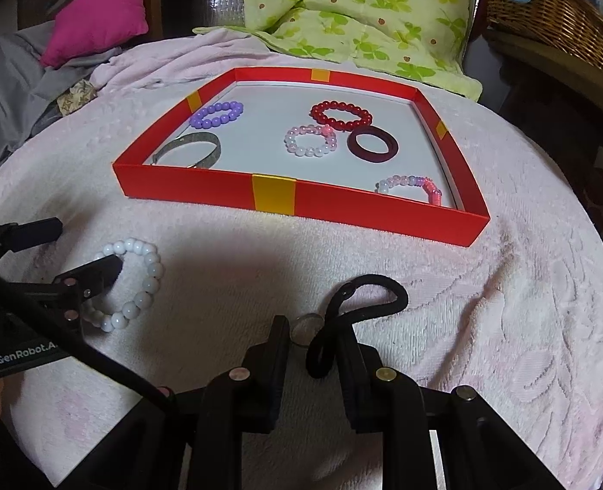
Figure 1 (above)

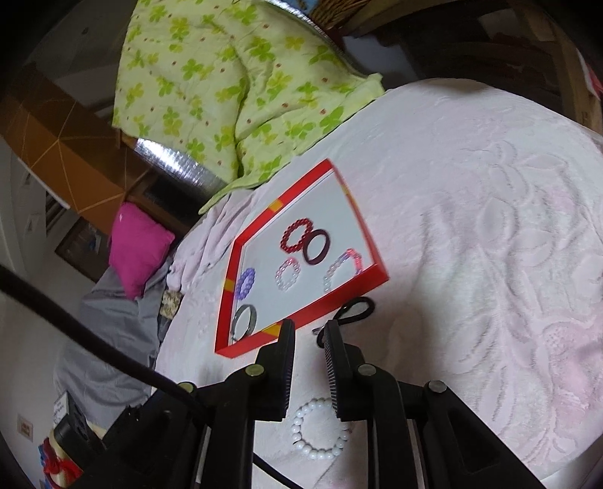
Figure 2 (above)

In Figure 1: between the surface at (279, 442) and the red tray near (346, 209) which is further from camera The red tray near (346, 209).
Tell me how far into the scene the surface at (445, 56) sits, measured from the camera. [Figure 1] ~0.571 m.
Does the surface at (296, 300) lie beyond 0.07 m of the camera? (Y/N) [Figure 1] Y.
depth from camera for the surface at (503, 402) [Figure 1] ~0.093 m.
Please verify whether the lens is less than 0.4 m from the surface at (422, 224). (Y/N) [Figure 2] Y.
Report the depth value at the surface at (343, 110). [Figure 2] ~0.523 m.
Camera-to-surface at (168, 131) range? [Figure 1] ~0.214 m.
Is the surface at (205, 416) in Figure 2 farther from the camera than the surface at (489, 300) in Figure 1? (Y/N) N.
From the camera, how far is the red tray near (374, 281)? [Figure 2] ~0.210 m.
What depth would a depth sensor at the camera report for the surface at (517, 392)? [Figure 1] ~0.096 m.
